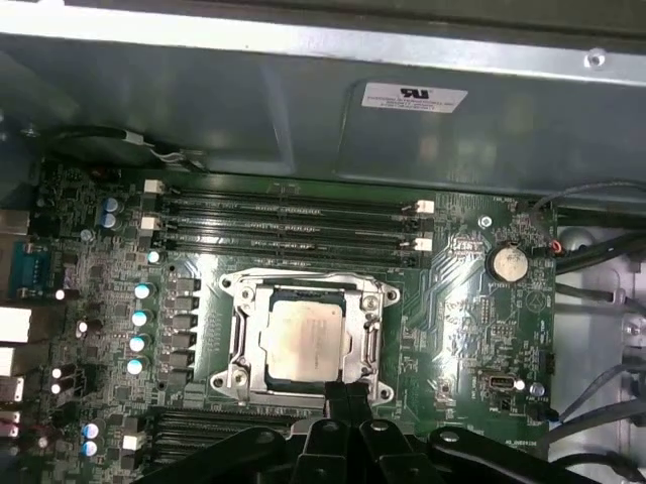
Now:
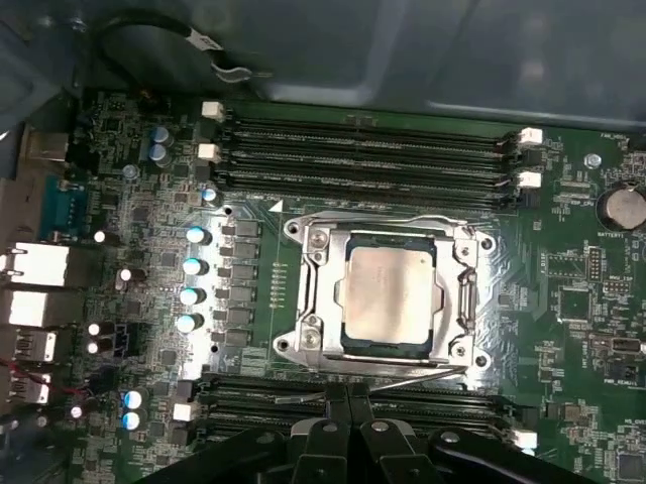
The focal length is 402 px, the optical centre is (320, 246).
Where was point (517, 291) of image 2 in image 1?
[417, 335]
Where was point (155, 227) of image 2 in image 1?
[110, 282]
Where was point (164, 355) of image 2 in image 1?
[118, 391]
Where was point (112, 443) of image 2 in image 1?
[75, 465]
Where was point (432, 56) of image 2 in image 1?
[328, 152]
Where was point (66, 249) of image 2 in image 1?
[29, 311]
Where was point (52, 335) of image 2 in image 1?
[21, 379]
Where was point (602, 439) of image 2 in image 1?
hidden
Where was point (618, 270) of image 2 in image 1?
[504, 316]
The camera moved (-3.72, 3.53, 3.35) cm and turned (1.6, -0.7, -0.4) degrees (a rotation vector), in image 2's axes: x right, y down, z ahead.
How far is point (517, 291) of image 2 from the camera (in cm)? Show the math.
Match in image 1: (417, 335)
Lens distortion: small
Corrected for the turn = (417, 335) rotated by (-1.6, 0.7, 0.4) degrees = (422, 348)
Disparity in x = 422 - 517 = -95 px
Pixels from centre = 422 - 320 = 102 px
Depth = (focal length * move right - pixels from centre * move ahead) / disparity = (402 * (-3.72) - 102 * 3.35) / (-95) = (-1495.44 - 341.7) / (-95) = -1837.14 / (-95) = 19.3 cm
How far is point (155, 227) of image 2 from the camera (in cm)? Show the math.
Match in image 1: (110, 282)
Lens distortion: small
Corrected for the turn = (110, 282) rotated by (-1.6, 0.7, 0.4) degrees = (115, 292)
Disparity in y = 292 - 227 = 65 px
Pixels from centre = 292 - 246 = 46 px
Depth = (focal length * move down - pixels from centre * move ahead) / disparity = (402 * 3.53 - 46 * 3.35) / 65 = (1419.06 - 154.1) / 65 = 1264.96 / 65 = 19.5 cm
